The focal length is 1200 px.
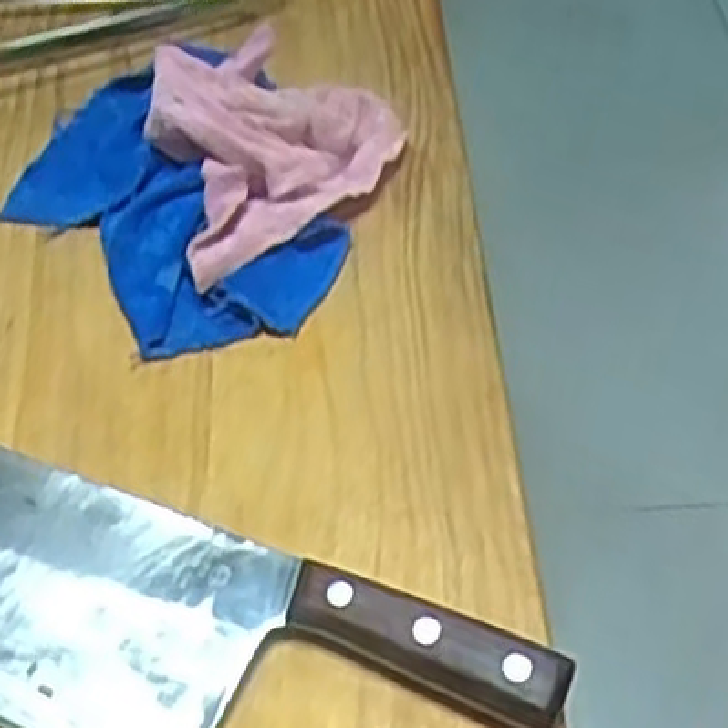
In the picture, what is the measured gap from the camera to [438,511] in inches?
20.82

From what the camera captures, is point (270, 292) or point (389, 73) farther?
point (389, 73)

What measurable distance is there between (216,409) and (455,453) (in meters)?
0.12

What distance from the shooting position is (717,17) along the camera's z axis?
201.2 cm

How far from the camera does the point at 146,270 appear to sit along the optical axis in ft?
2.03

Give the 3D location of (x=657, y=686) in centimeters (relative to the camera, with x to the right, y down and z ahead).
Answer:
(41.8, 45.9, 171.7)

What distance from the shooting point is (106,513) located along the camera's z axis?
52.9 centimetres

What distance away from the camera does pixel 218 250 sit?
0.61 metres

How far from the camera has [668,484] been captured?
1582 mm

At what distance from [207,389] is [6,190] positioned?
19.6 centimetres

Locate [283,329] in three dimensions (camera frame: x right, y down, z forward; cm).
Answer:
(-4.0, -1.8, 60.1)

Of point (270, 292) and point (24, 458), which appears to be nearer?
point (24, 458)

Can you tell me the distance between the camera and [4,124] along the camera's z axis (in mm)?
711

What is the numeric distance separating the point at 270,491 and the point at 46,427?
116mm

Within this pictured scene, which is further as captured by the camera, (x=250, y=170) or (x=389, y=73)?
(x=389, y=73)

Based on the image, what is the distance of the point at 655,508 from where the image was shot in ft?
5.18

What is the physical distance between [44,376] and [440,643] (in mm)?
244

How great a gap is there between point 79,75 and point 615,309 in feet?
3.71

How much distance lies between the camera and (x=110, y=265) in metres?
0.63

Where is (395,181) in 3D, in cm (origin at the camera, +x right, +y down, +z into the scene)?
(1.7, -10.3, 67.2)

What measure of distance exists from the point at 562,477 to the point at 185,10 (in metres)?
1.00

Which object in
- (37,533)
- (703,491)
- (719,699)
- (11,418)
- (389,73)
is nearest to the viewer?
(37,533)

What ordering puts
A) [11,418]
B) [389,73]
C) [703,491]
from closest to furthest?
[11,418], [389,73], [703,491]
